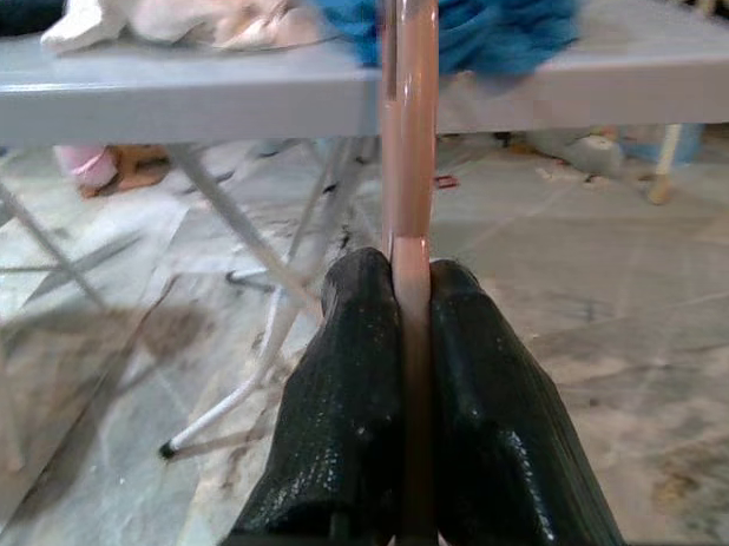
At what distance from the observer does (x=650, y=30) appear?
300 millimetres

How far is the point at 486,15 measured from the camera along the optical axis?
10.55 inches

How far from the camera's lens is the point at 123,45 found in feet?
1.220

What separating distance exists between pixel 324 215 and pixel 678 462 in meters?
0.767

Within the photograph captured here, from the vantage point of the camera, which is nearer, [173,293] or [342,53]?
[342,53]

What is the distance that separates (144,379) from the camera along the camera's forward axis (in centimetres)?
105.7

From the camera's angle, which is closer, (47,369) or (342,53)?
(342,53)

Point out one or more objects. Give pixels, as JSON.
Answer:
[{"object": "hanger", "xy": [407, 142]}]

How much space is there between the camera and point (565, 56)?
28.7 cm

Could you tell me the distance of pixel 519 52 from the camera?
0.284 m

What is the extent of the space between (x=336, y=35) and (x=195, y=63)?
0.103 metres

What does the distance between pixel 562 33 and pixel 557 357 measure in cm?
88.5

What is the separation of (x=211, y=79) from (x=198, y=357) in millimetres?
899

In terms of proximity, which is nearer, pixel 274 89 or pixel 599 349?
pixel 274 89

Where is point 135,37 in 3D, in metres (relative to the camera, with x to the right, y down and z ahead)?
(-0.187, -0.192, 0.387)

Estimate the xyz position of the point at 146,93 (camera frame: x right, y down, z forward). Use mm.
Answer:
(-140, -115, 306)

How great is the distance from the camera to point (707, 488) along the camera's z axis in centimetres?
82.8

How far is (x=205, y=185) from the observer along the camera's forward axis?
0.568 m
